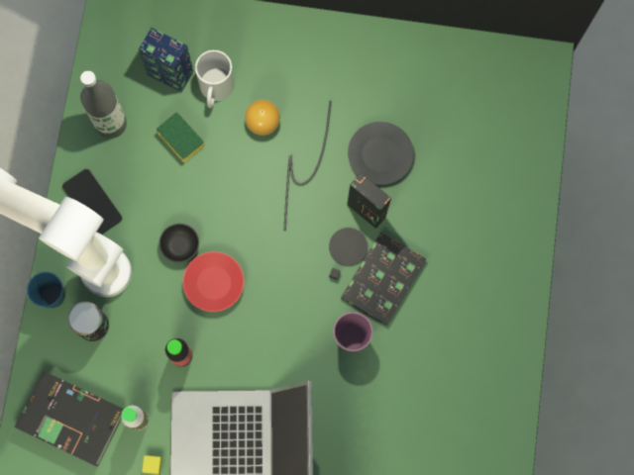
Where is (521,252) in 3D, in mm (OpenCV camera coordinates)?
(478, 36, 2675)

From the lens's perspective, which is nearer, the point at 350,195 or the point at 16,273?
the point at 350,195

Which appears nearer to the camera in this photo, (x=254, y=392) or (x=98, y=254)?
(x=98, y=254)

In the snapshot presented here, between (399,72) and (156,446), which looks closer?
(156,446)

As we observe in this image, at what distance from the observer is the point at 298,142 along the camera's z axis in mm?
2730

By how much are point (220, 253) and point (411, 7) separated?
743mm

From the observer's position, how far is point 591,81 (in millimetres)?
3427

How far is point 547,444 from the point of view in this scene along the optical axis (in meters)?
3.181

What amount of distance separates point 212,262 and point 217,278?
0.039 meters

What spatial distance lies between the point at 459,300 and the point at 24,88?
60.39 inches

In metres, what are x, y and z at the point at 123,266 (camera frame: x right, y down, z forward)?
(-0.444, 0.067, 2.621)

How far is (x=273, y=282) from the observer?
8.701 feet

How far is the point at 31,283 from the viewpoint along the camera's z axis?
8.425 feet

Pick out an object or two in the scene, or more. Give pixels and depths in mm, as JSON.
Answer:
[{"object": "bowl", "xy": [178, 242], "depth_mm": 2667}, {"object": "book", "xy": [383, 278], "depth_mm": 2642}]

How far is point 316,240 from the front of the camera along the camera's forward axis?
2.676 metres

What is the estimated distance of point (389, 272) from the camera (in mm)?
2646

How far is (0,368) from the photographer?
321.2 cm

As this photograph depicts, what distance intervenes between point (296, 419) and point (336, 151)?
664mm
